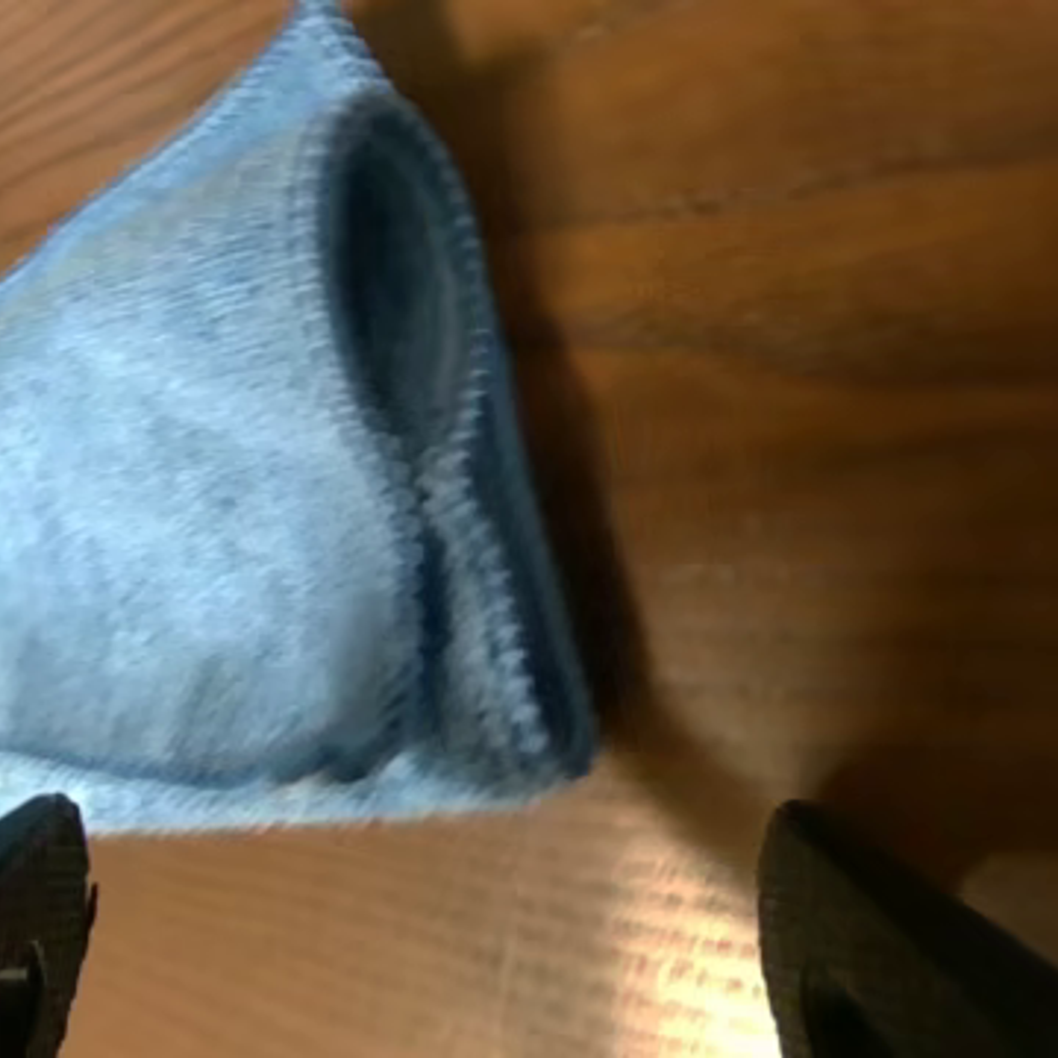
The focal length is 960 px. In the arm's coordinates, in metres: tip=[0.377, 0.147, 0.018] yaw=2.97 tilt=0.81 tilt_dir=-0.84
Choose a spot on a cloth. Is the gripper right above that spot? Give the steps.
Cloth: pixel (145, 542)
Where the gripper would land: (561, 817)
Offset right in the image: about -0.064 m
Offset up in the image: about 0.034 m
Image right, in the arm's axes = (cos(yaw), sin(yaw)) = (cos(2.97), sin(2.97)) = (-0.985, 0.171)
Image up, in the arm's axes = (-sin(yaw), cos(yaw)) = (-0.171, -0.985)
Move = offset right * image right + offset up * image up = -0.064 * (-0.985, 0.171) + 0.034 * (-0.171, -0.985) = (0.057, -0.044) m
Target = tip + move = (0.377, 0.147) + (0.057, -0.044) = (0.434, 0.103) m
Length of the move = sqrt(0.057^2 + (-0.044)^2) = 0.072 m
Lined up (within 0.02 m)? 0.072 >= 0.02, so no
